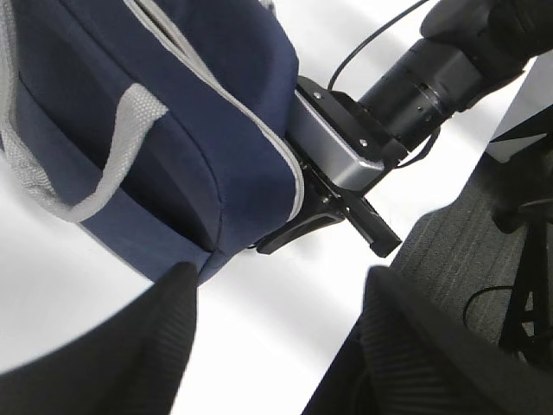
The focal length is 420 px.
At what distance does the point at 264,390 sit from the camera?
14.64 inches

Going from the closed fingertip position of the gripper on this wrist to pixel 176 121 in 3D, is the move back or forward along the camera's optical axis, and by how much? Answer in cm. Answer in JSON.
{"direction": "forward", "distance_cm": 7.5}

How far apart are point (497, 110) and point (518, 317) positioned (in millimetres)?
257

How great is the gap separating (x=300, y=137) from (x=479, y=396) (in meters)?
0.207

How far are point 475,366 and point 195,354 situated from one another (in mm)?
334

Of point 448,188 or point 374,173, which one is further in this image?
point 448,188

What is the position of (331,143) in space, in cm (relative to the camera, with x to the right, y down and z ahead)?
(3.2, -2.9, 24.7)

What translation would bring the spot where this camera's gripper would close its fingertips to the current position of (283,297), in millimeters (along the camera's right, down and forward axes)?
(4, 63, 282)

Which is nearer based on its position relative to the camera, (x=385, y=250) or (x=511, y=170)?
(x=385, y=250)

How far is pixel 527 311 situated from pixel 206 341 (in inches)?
15.08

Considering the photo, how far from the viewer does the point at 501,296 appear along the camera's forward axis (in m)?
1.344

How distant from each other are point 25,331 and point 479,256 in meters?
1.350

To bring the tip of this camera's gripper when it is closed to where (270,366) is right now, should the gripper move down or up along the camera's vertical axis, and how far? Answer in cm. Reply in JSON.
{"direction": "down", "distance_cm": 11.8}

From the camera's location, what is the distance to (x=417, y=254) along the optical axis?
1.331 metres

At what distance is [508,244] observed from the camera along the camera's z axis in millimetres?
1421

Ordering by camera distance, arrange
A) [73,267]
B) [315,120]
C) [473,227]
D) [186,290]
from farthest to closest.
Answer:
[473,227], [73,267], [315,120], [186,290]

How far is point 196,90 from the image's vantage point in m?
0.193

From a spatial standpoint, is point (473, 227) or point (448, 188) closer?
point (448, 188)

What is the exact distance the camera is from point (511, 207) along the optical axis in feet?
4.775

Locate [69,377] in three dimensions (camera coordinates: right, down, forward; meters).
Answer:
(-0.030, 0.027, 0.062)

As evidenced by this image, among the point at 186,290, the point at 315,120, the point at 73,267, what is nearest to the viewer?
the point at 186,290

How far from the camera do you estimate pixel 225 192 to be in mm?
213

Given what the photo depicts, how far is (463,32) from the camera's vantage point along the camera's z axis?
0.268 m

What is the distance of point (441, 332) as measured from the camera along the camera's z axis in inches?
3.30

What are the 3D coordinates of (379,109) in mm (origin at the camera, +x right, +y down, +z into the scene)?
(70, -57, 289)

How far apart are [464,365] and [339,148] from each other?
0.182 meters

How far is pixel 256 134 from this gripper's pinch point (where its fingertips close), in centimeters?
11.1
